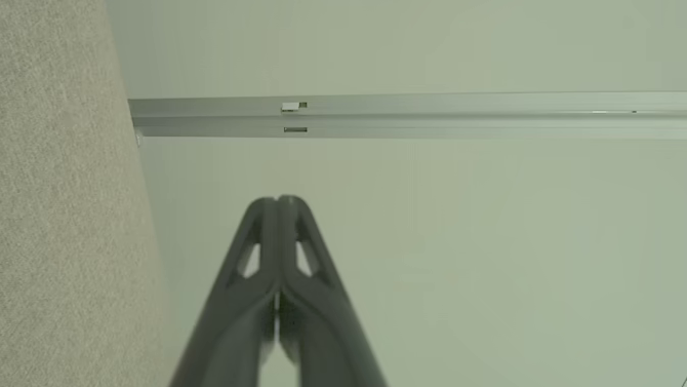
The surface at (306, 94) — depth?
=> 65.2 cm.
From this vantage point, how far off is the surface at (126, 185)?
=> 35.8 cm.
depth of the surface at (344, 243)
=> 77.1 cm.
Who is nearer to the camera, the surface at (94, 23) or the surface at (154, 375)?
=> The surface at (94, 23).
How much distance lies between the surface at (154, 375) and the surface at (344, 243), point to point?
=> 39.8 cm.
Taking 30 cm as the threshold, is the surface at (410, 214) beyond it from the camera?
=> Yes.
